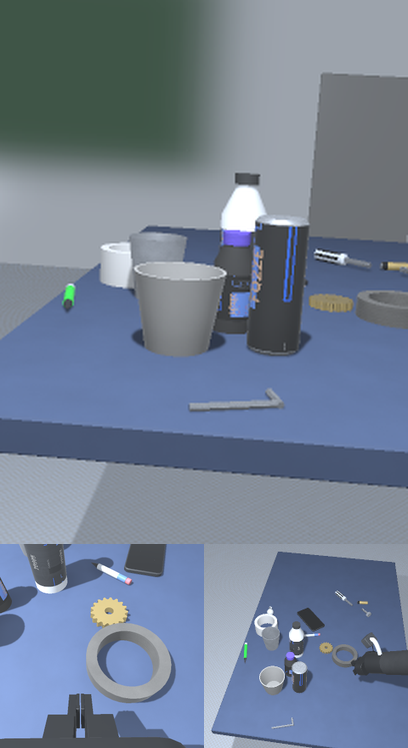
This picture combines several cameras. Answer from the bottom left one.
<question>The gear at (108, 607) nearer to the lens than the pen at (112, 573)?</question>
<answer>yes</answer>
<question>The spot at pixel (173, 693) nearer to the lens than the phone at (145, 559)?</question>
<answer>yes</answer>
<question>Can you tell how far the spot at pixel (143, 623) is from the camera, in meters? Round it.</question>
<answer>I'd say 0.28 m.</answer>
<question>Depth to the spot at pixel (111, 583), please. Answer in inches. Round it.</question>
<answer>12 in from the camera.</answer>
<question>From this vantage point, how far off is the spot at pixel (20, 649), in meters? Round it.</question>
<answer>Estimated at 0.24 m.</answer>
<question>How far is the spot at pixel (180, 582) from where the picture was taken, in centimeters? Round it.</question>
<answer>I'd estimate 33 cm.</answer>
